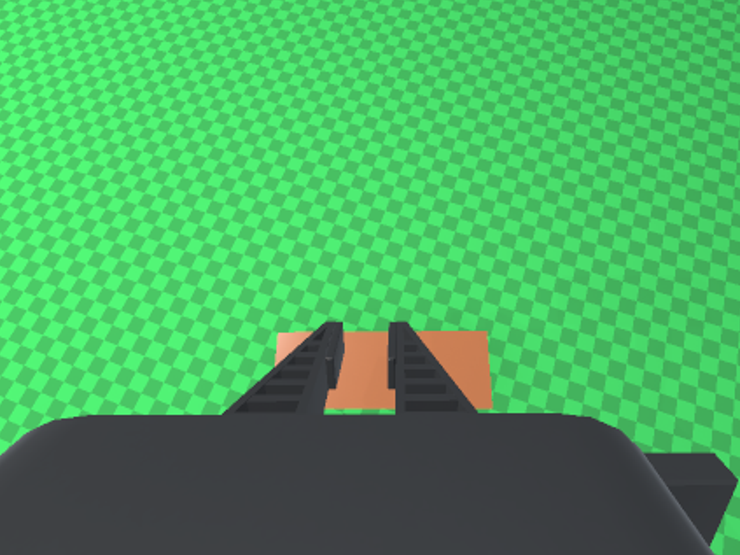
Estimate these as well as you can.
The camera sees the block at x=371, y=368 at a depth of 18.9 cm.
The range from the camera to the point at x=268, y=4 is 29.2 cm.
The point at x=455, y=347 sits 18.7 cm from the camera.
